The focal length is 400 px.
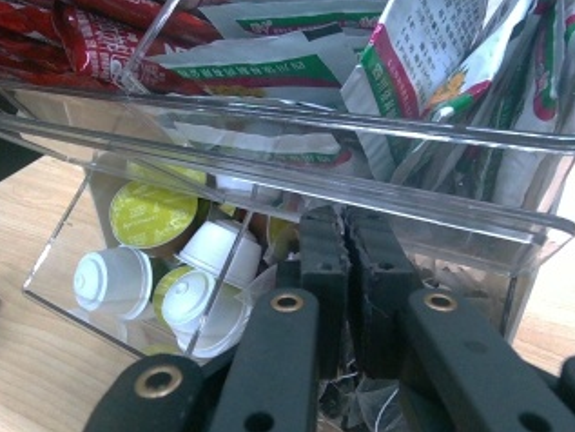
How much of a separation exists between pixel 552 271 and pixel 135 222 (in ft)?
0.972

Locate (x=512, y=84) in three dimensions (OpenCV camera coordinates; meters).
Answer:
(0.065, -0.038, 0.110)

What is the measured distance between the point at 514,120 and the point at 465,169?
20 mm

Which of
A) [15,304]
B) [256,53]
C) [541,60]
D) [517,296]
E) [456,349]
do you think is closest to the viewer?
[456,349]

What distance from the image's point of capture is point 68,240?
259 millimetres

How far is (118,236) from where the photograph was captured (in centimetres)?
23.6

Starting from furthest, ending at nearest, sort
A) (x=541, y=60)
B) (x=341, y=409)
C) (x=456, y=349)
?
1. (x=341, y=409)
2. (x=541, y=60)
3. (x=456, y=349)

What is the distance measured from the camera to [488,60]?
0.099 meters

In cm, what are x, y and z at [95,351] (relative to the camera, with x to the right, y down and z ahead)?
(-14.3, 10.1, 29.9)

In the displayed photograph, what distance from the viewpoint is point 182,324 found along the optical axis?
8.76 inches

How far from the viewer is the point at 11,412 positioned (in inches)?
10.70

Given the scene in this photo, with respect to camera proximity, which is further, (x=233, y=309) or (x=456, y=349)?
(x=233, y=309)

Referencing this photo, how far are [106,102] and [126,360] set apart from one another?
0.219 m

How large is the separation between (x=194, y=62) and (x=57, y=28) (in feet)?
0.137

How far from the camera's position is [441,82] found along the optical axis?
0.131 metres

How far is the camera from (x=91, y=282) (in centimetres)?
24.6

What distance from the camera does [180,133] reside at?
0.141m

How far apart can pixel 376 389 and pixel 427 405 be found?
12.3cm

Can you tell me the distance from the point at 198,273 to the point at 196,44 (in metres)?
0.131

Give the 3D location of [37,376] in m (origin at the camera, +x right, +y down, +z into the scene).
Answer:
(-0.180, 0.116, 0.291)

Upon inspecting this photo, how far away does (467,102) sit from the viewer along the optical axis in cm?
9.6

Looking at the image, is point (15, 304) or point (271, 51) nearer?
point (271, 51)
